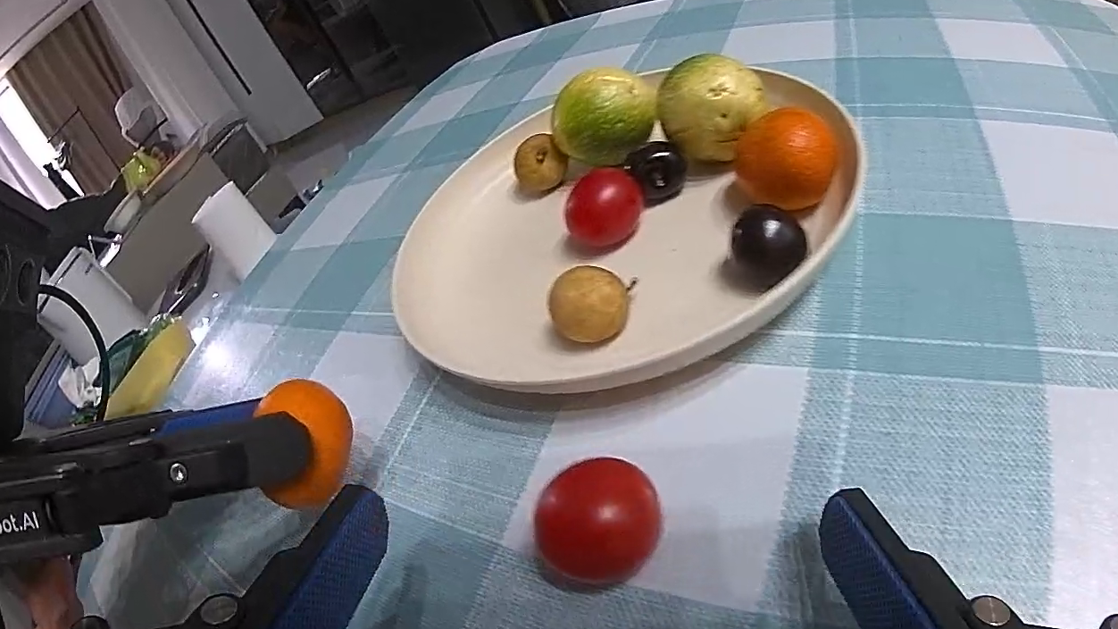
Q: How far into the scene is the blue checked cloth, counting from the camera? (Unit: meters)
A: 0.128 m
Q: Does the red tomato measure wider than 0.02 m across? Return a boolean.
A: True
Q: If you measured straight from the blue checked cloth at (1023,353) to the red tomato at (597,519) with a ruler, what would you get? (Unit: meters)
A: 0.131 m
